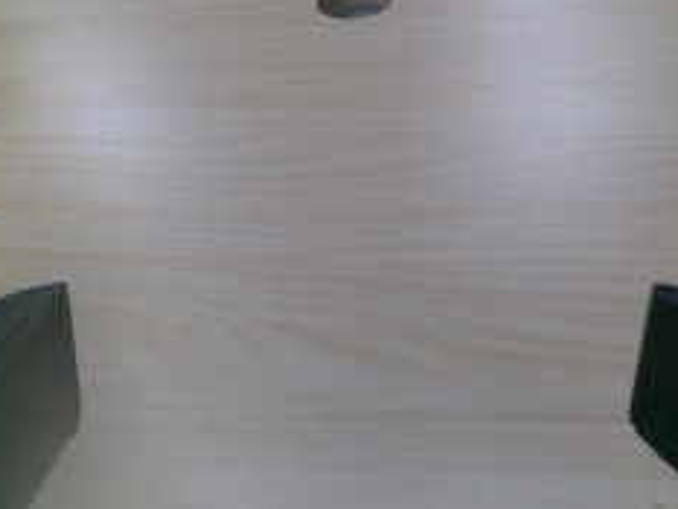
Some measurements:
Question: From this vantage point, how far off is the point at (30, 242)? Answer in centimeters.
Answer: Close to 29.5 cm.

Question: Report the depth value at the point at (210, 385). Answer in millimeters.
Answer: The point at (210, 385) sits about 237 mm away.

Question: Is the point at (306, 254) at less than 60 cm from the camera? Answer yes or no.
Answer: yes

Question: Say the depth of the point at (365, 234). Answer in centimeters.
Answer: I'd estimate 28.2 cm.

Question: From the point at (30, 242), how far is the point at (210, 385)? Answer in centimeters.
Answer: Around 12.8 cm, point to point.

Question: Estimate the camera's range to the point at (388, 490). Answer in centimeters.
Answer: I'd say 20.7 cm.

